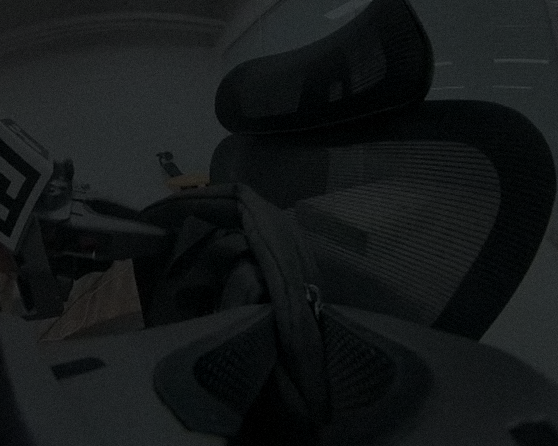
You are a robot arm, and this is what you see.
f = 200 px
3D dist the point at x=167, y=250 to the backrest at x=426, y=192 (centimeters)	26
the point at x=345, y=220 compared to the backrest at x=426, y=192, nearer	backrest at x=426, y=192
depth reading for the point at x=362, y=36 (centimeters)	15
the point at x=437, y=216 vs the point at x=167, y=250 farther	point at x=167, y=250
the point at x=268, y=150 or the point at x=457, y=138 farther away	point at x=268, y=150
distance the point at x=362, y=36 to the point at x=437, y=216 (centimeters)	20
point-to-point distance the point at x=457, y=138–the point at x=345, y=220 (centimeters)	14
